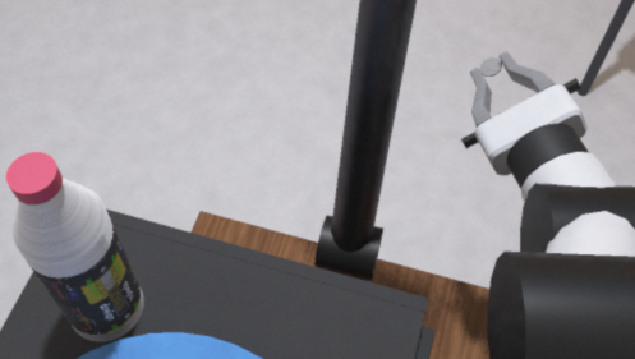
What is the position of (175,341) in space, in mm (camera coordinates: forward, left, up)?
(551, 109, -124)

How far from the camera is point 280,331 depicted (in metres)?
0.580

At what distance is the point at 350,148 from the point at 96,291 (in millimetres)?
288

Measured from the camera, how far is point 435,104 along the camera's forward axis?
6.546ft

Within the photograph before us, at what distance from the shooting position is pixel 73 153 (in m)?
1.884

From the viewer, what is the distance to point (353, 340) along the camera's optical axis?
57.7cm

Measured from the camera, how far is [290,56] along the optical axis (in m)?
2.084

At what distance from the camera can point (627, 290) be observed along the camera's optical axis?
1.447 ft

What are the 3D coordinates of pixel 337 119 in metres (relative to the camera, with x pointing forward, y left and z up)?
(1.961, -0.054, 0.163)

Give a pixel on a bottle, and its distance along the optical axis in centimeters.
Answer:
(73, 249), 45.5 centimeters

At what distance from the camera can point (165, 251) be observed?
2.024 feet

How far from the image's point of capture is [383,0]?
57.1cm

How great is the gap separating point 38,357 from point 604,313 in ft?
1.360
